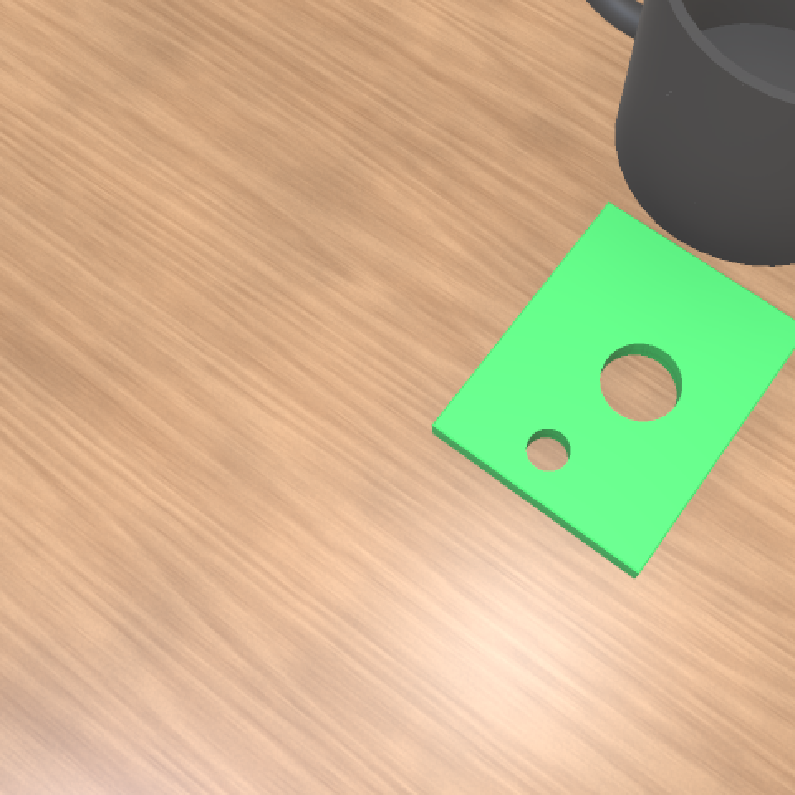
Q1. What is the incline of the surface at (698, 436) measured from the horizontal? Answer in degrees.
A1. 0 deg

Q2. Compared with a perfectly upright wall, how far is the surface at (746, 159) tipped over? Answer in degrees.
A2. 0 deg

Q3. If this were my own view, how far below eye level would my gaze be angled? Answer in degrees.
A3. 71 deg

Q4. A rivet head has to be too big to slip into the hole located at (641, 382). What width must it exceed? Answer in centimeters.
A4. 2 cm

